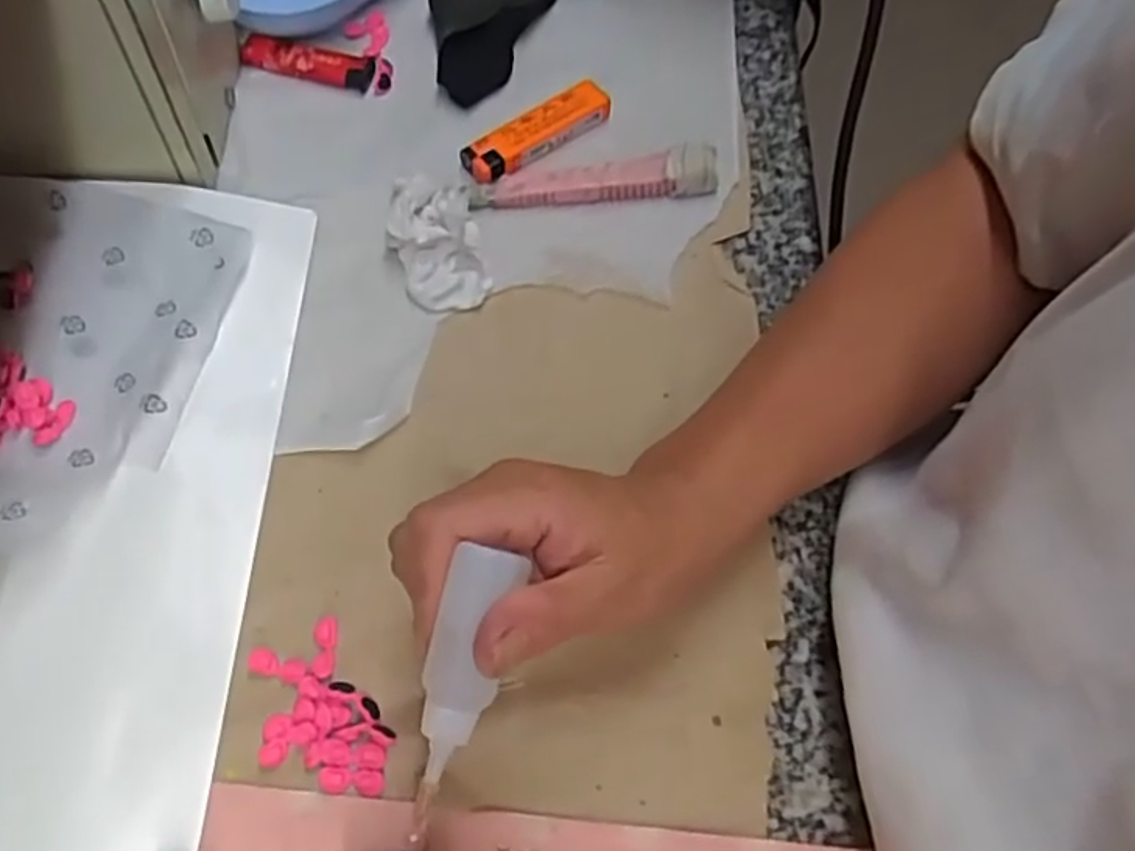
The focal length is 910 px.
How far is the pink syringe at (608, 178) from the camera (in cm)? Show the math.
Endpoints: (470, 188), (718, 170)
Real span ≈ 12.3 cm
Span in the image = √((718 - 470)² + (188 - 170)²) = 249 px
Depth = focal length · real span / span in the image = 910 · 12.3 / 249 = 45.0 cm
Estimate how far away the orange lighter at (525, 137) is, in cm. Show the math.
Endpoints: (466, 172), (607, 93)
Real span ≈ 8.3 cm
Span in the image = √((607 - 466)² + (172 - 93)²) = 162 px
Depth = focal length · real span / span in the image = 910 · 8.3 / 162 = 46.6 cm
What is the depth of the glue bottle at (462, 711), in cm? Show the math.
Endpoints: (497, 548), (413, 844)
Real span ≈ 9.9 cm
Span in the image = √((497 - 413)² + (844 - 548)²) = 308 px
Depth = focal length · real span / span in the image = 910 · 9.9 / 308 = 29.2 cm
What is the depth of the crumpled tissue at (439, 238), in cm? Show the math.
Endpoints: (416, 176), (452, 313)
Real span ≈ 6.8 cm
Span in the image = √((452 - 416)² + (313 - 176)²) = 142 px
Depth = focal length · real span / span in the image = 910 · 6.8 / 142 = 43.6 cm
